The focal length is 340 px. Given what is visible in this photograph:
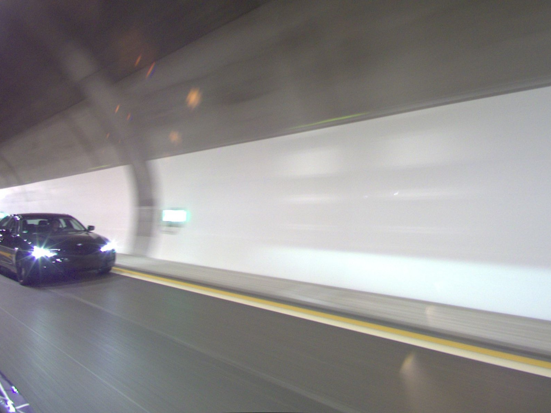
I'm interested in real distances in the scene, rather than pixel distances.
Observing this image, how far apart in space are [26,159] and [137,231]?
1018 centimetres

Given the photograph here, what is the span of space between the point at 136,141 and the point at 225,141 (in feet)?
12.7

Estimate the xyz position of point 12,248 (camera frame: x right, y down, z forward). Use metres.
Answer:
(-6.25, 0.97, 7.99)

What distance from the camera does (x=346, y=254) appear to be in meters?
6.51

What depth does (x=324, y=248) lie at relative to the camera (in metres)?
6.83

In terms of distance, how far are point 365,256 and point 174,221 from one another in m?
5.95

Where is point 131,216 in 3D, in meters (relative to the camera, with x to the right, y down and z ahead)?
(-5.03, 0.33, 11.87)

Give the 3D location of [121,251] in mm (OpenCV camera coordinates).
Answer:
(-5370, 1534, 11833)

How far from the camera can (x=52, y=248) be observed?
835cm

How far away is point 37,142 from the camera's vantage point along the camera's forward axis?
14851 mm

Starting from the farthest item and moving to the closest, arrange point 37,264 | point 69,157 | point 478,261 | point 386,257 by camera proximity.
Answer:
point 69,157 → point 37,264 → point 386,257 → point 478,261

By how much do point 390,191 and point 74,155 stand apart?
12.7 metres

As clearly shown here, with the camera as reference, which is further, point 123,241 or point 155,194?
point 123,241

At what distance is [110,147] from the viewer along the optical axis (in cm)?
1167

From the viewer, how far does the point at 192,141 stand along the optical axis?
909cm

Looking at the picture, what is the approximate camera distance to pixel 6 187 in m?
21.1

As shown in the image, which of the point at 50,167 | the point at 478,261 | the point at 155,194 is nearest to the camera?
the point at 478,261

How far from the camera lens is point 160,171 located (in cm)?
1041

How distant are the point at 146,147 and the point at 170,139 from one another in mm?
1281

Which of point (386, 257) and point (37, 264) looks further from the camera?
point (37, 264)

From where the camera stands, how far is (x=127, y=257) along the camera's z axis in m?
10.9

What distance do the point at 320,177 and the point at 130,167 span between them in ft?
24.0
